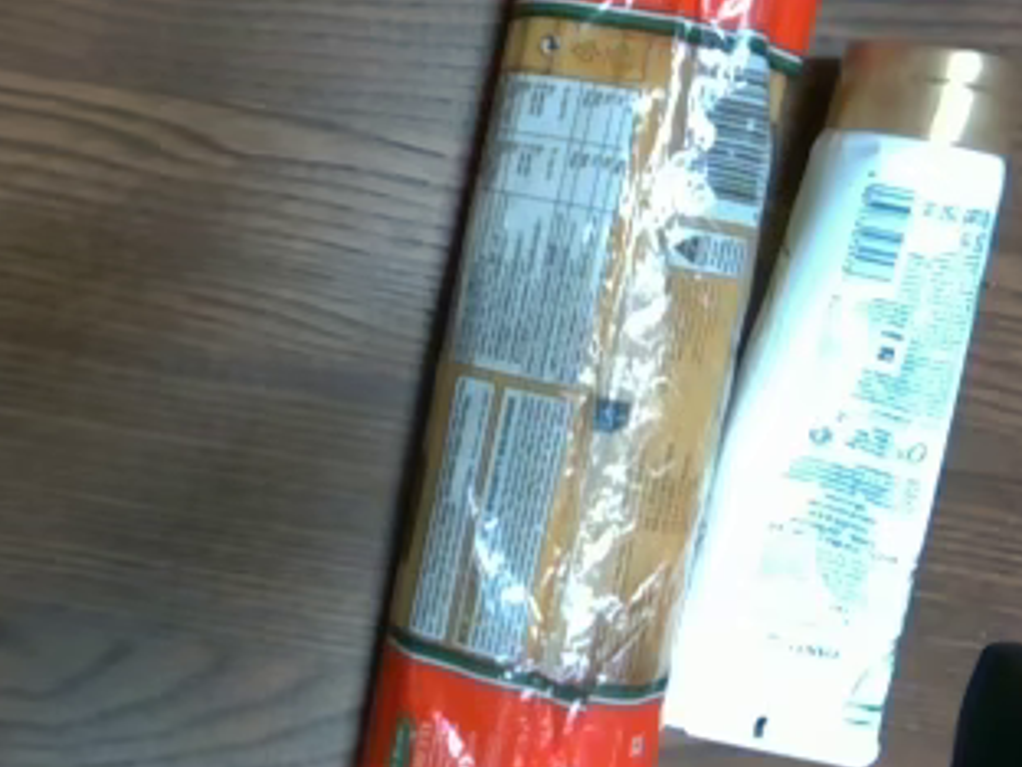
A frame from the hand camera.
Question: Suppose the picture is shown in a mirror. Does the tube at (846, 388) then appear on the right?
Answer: no

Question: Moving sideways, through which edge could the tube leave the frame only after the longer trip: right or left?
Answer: left

